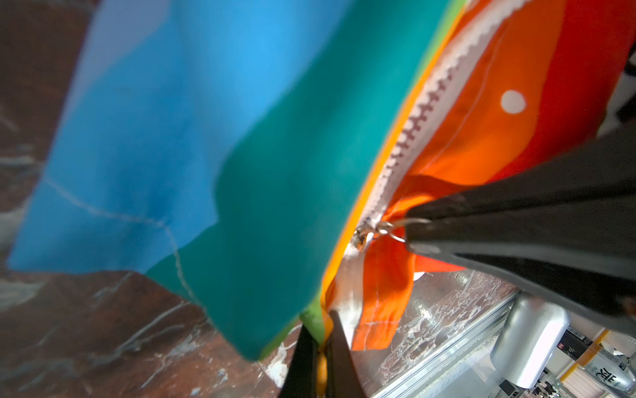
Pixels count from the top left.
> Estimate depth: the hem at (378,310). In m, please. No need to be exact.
0.10 meters
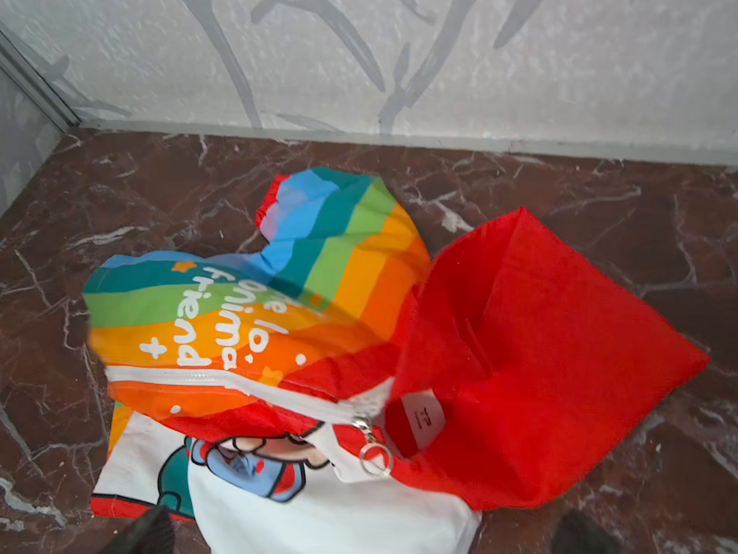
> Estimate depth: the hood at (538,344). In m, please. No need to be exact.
0.33 meters
